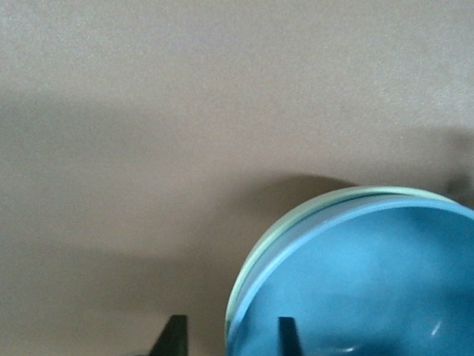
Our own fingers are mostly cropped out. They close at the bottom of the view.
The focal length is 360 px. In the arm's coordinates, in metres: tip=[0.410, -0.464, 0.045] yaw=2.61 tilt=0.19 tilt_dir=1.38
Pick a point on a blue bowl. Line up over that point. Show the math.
Blue bowl: pixel (411, 287)
Going straight down, the gripper lands at: (231, 349)
Error right in the image ≈ 0.095 m
Error up in the image ≈ 0.013 m
Image right, in the arm's axes = (cos(yaw), sin(yaw)) = (cos(2.61), sin(2.61)) = (-0.862, 0.507)
Image up, in the arm's axes = (-sin(yaw), cos(yaw)) = (-0.507, -0.862)
Move = error right × image right + error up × image up = 0.095 × (-0.862, 0.507) + 0.013 × (-0.507, -0.862) = (-0.088, 0.037) m
New position = tip + move = (0.410, -0.464) + (-0.088, 0.037) = (0.322, -0.427) m
Length of the move = √((-0.088)² + 0.037²) = 0.095 m
Already lined up (within 0.02 m)? 0.095 ≥ 0.02, so no
